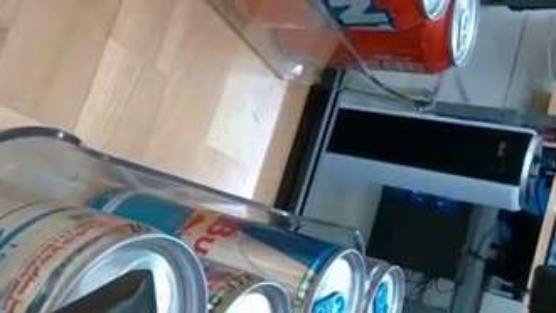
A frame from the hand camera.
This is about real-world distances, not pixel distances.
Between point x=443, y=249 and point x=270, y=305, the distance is 290 centimetres.
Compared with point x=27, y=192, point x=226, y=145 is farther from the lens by 23 centimetres.
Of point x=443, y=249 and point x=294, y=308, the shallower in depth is point x=294, y=308.
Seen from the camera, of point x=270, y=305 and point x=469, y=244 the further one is point x=469, y=244.
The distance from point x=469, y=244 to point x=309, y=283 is 291 centimetres.
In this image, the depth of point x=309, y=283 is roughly 20 centimetres.
